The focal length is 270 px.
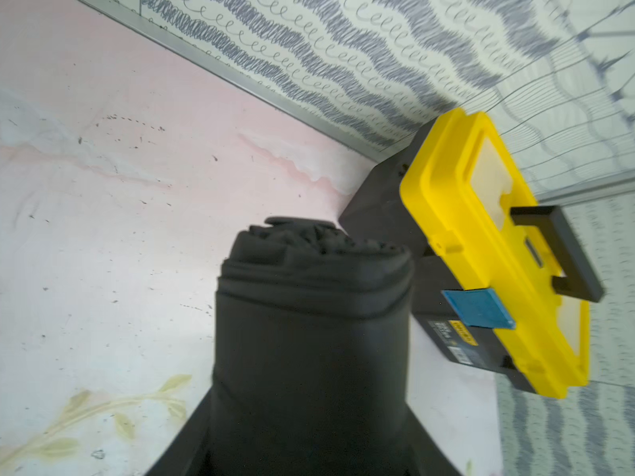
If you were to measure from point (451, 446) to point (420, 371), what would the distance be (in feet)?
0.43

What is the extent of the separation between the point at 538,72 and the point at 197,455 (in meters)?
0.49

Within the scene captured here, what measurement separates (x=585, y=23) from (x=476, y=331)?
14.02 inches

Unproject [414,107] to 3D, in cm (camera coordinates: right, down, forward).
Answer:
(14.8, -18.9, 41.8)

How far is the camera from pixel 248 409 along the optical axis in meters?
0.06

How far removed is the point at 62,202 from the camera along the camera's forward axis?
222mm

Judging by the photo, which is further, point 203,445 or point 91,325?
point 91,325

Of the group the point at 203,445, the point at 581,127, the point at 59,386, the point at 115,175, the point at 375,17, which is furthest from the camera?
the point at 581,127

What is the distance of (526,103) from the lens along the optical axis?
402 mm

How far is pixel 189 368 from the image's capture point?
0.26m

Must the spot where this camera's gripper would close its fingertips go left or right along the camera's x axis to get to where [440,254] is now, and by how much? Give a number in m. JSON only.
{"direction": "right", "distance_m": 0.144}

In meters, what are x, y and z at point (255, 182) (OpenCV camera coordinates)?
(-0.080, -0.067, 0.338)

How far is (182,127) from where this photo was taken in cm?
29.4

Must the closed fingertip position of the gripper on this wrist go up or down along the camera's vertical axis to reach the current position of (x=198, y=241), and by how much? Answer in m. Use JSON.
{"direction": "up", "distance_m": 0.045}

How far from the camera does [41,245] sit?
0.21 m

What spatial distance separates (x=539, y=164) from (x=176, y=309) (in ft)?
2.16

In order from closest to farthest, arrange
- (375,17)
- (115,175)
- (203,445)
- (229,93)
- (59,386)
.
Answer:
(203,445), (59,386), (115,175), (375,17), (229,93)

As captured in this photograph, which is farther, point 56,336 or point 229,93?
point 229,93

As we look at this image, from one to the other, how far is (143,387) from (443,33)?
466 mm

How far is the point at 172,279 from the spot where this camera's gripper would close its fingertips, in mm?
220

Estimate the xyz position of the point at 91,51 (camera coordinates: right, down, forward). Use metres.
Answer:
(-0.231, -0.178, 0.253)

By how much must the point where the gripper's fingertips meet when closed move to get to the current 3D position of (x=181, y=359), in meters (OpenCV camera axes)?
(-0.128, 0.063, 0.161)

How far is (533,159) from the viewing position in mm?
522

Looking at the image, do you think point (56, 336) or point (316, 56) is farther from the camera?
point (316, 56)

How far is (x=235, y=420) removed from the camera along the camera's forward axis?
62 millimetres

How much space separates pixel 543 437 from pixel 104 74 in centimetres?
91.0

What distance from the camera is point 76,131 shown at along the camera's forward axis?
0.24 meters
